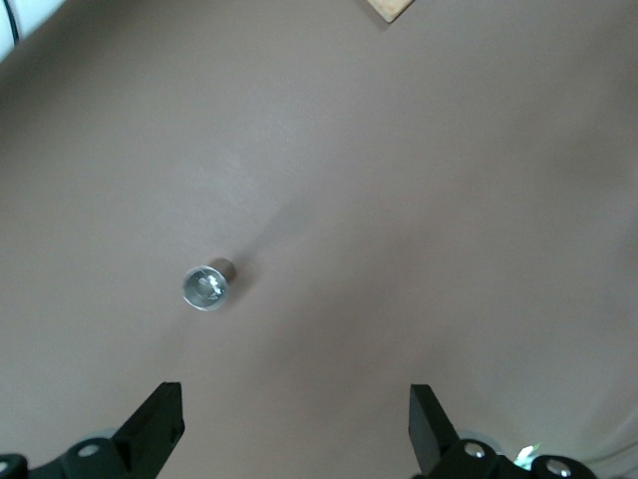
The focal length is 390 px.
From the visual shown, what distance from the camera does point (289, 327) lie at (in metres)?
0.554

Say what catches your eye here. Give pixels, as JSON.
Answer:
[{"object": "small metal jigger", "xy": [206, 287]}]

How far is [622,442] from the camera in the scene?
2.053ft

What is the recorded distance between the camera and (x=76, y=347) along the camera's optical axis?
525mm

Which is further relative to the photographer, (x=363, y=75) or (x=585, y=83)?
(x=585, y=83)

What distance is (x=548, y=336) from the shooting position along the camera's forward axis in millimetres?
598

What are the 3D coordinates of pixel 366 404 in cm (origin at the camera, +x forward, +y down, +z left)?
(57.6, 24.0, -6.6)

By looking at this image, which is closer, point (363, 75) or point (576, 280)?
point (363, 75)

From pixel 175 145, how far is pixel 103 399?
0.367m

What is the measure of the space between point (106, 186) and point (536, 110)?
2.028 feet

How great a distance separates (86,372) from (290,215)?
35.7 cm

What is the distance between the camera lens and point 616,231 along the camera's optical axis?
59.4 cm

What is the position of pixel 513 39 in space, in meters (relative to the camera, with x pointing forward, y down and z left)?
(0.552, -0.294, -0.276)

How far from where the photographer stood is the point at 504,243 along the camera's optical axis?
0.577 m

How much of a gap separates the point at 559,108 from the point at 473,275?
279mm

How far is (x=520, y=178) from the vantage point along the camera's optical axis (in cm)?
57.1

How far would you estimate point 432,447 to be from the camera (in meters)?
0.118
